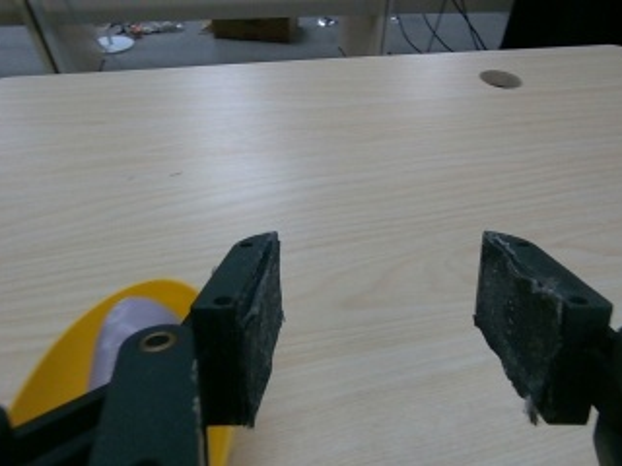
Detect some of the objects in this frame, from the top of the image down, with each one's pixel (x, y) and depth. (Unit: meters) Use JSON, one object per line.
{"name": "cardboard box", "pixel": [275, 30], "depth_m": 2.342}
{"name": "white round base", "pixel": [111, 45], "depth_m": 2.229}
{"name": "light purple object", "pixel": [129, 317], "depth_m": 0.147}
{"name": "yellow bowl", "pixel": [63, 373], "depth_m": 0.163}

